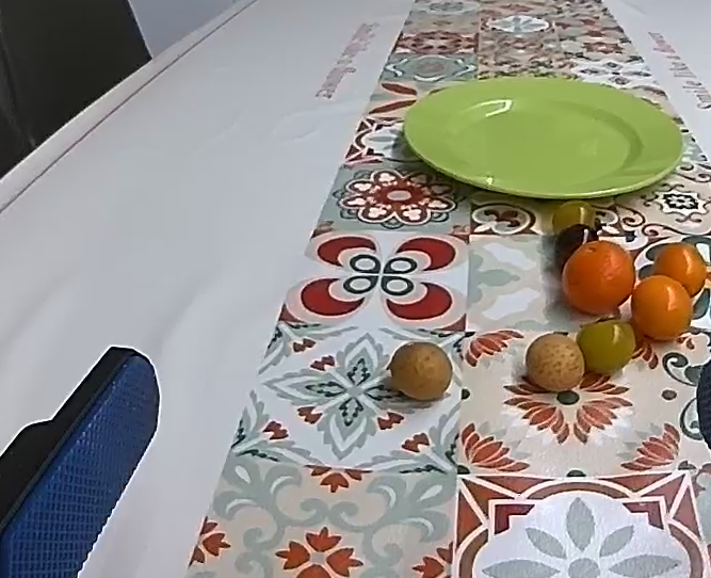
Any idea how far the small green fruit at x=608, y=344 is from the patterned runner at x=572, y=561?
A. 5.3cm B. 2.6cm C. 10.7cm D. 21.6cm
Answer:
C.
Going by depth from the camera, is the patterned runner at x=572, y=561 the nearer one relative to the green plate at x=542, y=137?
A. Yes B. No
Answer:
A.
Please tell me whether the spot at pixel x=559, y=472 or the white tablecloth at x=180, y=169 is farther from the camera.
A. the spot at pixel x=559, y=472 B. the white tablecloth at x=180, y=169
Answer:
B.
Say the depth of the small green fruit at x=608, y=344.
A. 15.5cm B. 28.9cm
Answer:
B.
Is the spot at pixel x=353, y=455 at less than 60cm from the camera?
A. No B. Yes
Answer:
B.
